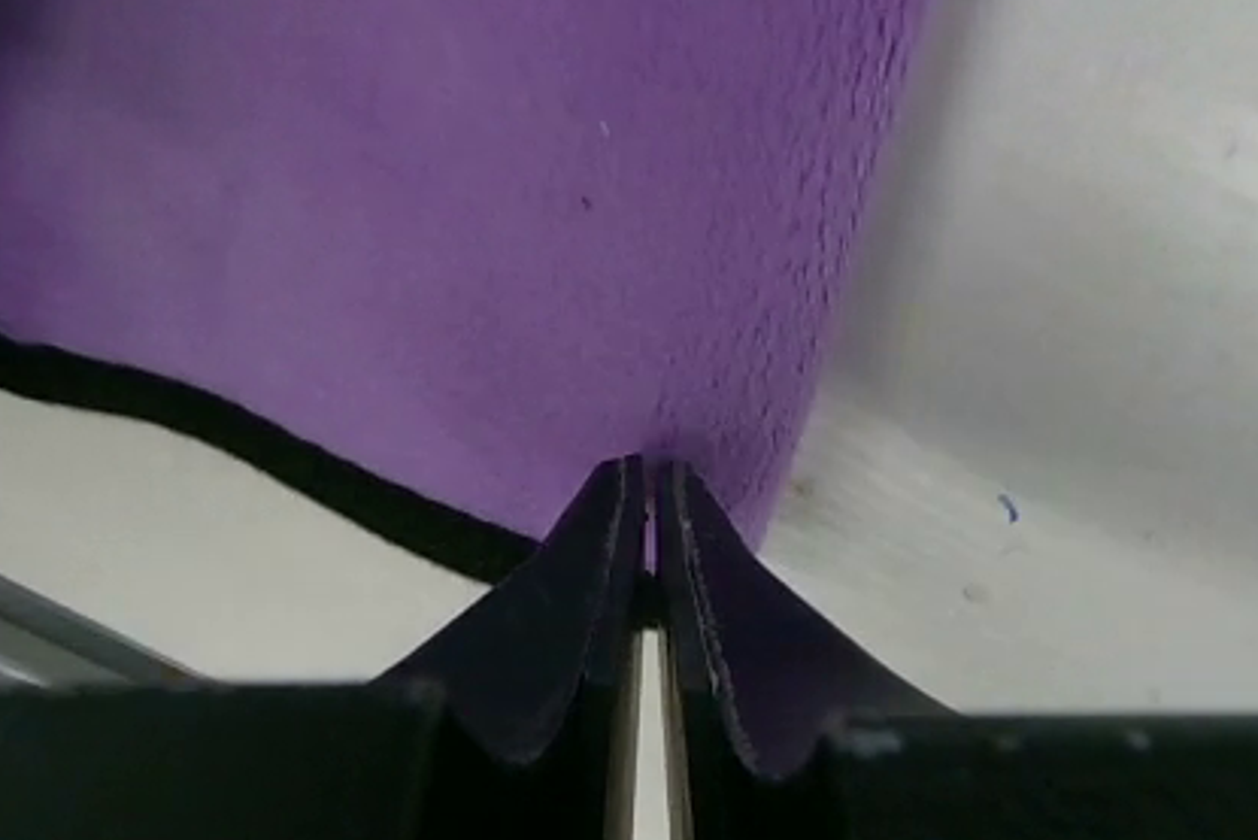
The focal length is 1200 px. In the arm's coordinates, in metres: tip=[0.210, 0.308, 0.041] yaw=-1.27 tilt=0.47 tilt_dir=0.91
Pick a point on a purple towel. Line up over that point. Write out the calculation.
Purple towel: pixel (434, 122)
Spot straight below the gripper: (706, 377)
Error right in the image ≈ -0.039 m
Error up in the image ≈ 0.035 m
Image right, in the arm's axes = (cos(yaw), sin(yaw)) = (cos(-1.27), sin(-1.27)) = (0.296, -0.955)
Image up, in the arm's axes = (-sin(yaw), cos(yaw)) = (0.955, 0.296)
Move = error right × image right + error up × image up = -0.039 × (0.296, -0.955) + 0.035 × (0.955, 0.296) = (0.022, 0.048) m
New position = tip + move = (0.210, 0.308) + (0.022, 0.048) = (0.232, 0.356) m
Distance to move = √(0.022² + 0.048²) = 0.053 m
Already lined up (within 0.02 m)? 0.053 ≥ 0.02, so no
